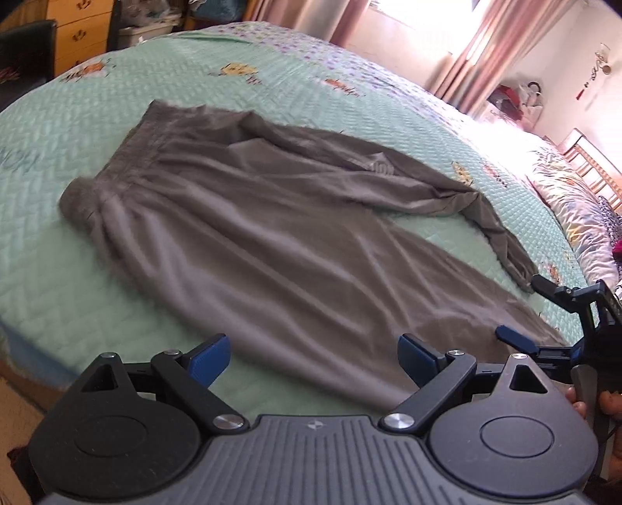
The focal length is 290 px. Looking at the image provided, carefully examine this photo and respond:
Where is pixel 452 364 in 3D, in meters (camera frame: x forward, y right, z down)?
(0.089, 0.048, 0.033)

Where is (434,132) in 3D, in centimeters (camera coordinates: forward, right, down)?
(76.2, 36.4, -41.6)

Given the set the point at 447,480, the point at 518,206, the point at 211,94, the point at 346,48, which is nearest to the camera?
the point at 447,480

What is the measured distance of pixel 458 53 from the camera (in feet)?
5.595

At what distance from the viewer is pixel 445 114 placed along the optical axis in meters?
1.156

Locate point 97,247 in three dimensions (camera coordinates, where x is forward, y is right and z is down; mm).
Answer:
(169, -158, -16)

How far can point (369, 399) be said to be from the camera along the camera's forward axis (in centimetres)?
19.8

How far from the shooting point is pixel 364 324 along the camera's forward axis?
0.778 ft

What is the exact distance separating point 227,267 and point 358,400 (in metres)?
0.139

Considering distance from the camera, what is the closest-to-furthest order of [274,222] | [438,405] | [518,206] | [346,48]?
1. [438,405]
2. [274,222]
3. [518,206]
4. [346,48]

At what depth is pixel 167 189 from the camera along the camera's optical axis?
0.735 ft

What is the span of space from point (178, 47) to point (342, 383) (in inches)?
30.81

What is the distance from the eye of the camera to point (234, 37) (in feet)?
2.247

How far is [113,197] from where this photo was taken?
0.190m

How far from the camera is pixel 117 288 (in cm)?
17.7

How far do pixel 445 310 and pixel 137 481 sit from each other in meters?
0.301

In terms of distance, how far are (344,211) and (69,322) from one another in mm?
272

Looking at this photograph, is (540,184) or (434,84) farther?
(434,84)

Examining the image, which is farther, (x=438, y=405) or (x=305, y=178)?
(x=305, y=178)

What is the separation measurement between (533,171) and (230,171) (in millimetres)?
1526

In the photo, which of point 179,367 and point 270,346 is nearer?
point 179,367

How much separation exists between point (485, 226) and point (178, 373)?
523 mm

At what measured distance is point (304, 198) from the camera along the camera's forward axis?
292 mm
